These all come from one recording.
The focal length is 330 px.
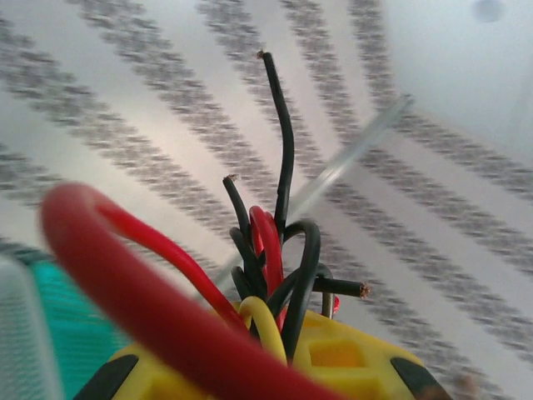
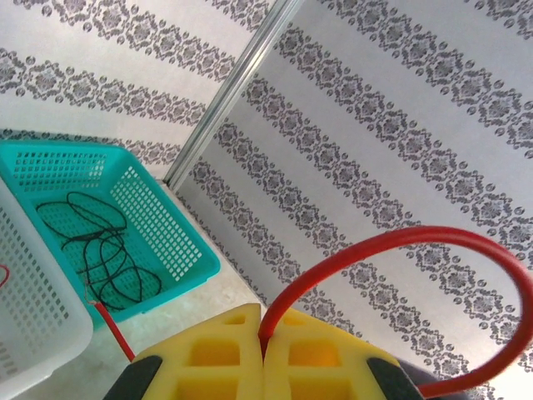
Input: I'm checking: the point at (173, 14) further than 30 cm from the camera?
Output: Yes.
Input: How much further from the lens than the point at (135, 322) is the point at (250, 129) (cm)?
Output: 28.4
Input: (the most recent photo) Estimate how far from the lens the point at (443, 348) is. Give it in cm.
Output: 64.9
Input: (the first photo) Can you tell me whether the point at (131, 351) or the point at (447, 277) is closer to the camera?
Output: point at (131, 351)
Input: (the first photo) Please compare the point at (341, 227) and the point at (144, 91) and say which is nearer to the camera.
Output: point at (144, 91)
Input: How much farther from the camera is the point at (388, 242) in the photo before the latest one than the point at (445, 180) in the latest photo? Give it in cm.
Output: 16.0
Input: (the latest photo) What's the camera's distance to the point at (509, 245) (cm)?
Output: 57.9
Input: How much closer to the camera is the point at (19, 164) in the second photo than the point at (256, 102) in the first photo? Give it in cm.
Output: 11.6
